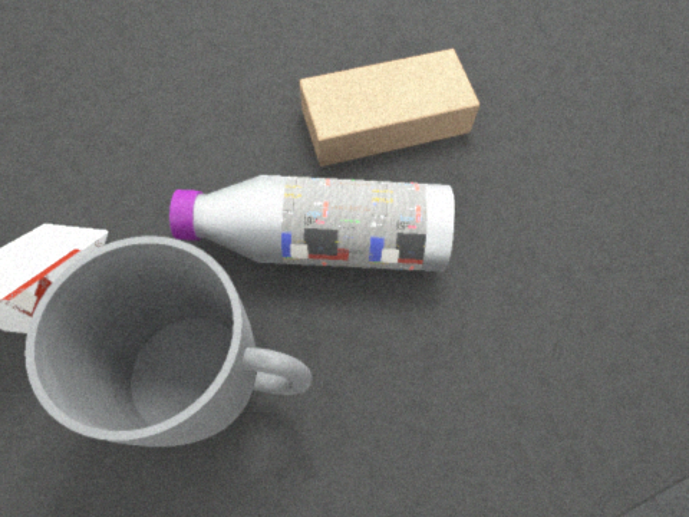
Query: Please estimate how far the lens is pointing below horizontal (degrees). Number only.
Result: 67
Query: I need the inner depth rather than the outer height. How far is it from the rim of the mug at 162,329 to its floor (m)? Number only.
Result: 0.09
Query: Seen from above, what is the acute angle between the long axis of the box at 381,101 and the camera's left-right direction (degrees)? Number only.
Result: 16
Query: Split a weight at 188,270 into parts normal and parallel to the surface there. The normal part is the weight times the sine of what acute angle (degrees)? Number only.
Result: 2
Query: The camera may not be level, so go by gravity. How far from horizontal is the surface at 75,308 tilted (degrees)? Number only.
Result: 89
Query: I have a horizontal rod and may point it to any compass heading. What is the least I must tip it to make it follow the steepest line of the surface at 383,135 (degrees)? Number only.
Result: 90
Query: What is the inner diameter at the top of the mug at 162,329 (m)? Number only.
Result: 0.08
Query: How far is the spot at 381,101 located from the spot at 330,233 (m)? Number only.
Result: 0.11
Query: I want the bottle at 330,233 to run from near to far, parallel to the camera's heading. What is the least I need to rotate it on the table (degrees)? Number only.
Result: 89
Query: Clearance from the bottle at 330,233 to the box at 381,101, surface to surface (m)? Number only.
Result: 0.03
